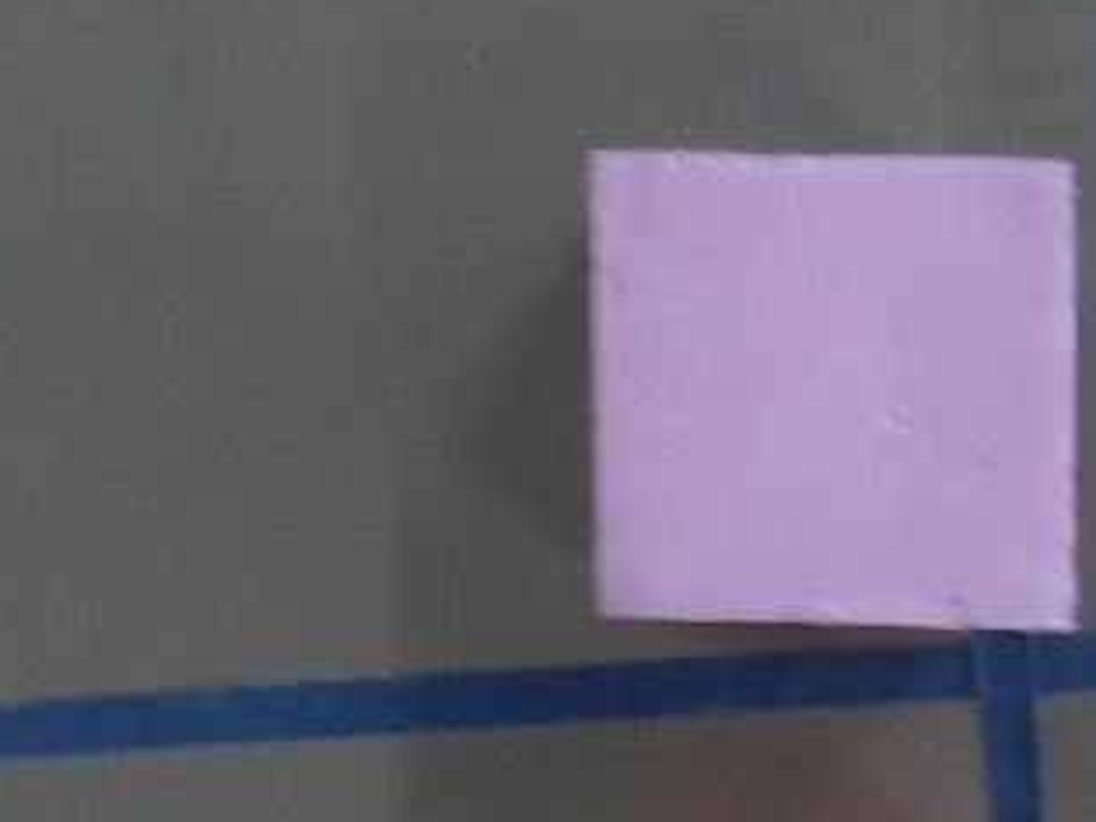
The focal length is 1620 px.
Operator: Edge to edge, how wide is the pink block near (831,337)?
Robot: 0.062 m
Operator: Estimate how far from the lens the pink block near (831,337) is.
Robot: 0.211 m
